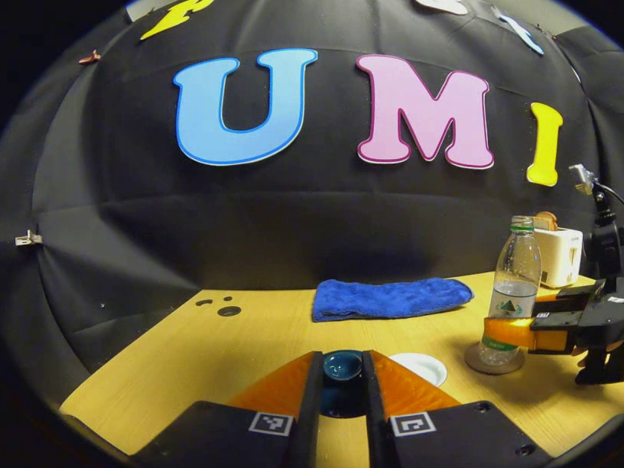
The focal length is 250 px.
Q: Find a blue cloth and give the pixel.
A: (389, 299)
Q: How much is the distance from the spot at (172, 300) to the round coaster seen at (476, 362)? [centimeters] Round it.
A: 70 centimetres
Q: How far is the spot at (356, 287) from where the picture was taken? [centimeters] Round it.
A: 55 centimetres
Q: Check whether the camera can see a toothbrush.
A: No
